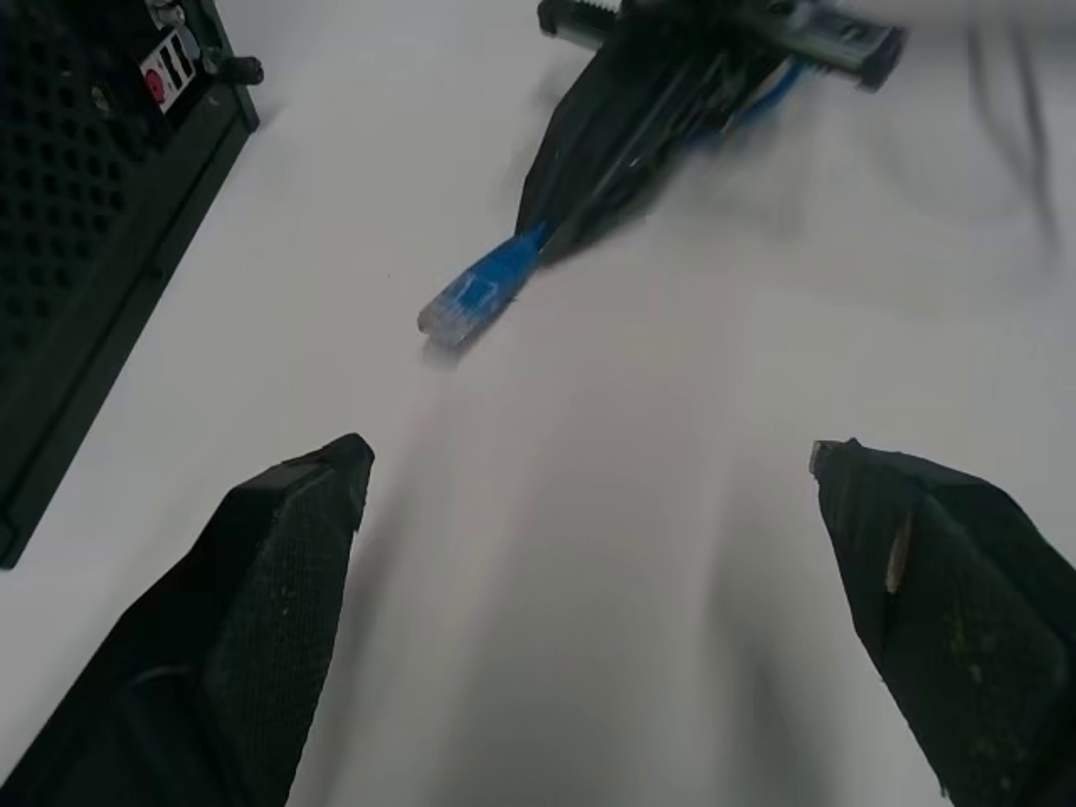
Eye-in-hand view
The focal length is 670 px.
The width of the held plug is 1.4 centimetres.
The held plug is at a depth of 17.5 centimetres.
